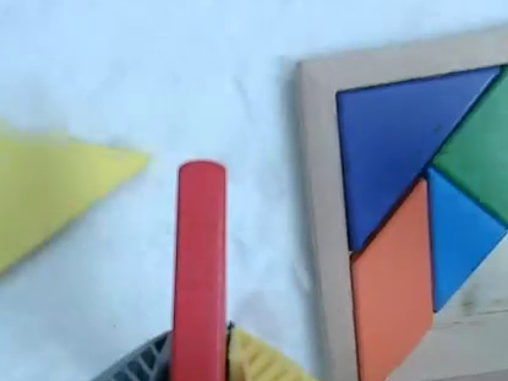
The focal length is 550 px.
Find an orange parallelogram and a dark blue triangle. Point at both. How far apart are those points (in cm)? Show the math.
Orange parallelogram: at (395, 294), depth ≈ 18.6 cm
Dark blue triangle: at (391, 141), depth ≈ 17.0 cm
Difference across the image ≈ 4.9 cm
Depth difference = 18.6 − 17.0 = 1.6 cm
Total distance = √(difference across the image² + depth difference²) = √(4.9² + 1.6²) = 5.2 cm
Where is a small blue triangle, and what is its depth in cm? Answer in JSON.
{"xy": [460, 233], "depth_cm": 18.0}
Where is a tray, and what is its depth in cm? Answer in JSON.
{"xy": [317, 228], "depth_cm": 18.0}
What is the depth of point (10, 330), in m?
0.189
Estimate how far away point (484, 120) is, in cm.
17.1
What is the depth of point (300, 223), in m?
0.180
